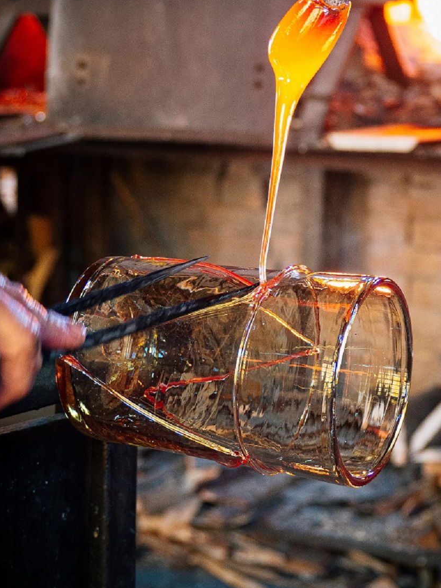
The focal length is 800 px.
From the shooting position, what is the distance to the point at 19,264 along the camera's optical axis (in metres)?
6.87

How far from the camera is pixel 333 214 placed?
660cm

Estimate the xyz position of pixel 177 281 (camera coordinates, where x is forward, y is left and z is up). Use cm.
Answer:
(127, 7, 2)

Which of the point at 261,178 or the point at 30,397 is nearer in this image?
the point at 30,397

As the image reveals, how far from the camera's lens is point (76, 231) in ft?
24.3

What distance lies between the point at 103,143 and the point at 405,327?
203 inches

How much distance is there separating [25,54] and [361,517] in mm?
5386

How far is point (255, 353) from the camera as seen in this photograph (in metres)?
1.14

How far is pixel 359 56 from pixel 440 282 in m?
2.05

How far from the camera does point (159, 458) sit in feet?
20.3

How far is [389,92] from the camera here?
637 centimetres

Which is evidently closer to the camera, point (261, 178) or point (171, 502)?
point (171, 502)

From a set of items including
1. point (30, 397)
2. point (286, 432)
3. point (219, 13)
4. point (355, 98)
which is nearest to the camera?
point (286, 432)

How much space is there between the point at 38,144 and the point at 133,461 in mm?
4115

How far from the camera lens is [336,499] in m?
5.43

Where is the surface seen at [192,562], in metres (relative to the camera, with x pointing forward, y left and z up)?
(5.12, 0.18, -1.69)

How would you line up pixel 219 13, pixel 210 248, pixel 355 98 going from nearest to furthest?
pixel 219 13
pixel 355 98
pixel 210 248

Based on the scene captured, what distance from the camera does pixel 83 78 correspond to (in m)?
5.16

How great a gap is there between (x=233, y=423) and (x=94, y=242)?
269 inches

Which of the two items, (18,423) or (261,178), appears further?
(261,178)

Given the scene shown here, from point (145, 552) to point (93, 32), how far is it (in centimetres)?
334

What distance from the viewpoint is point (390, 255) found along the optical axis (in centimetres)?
662

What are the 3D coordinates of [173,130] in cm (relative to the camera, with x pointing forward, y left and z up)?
(512, 30, 104)
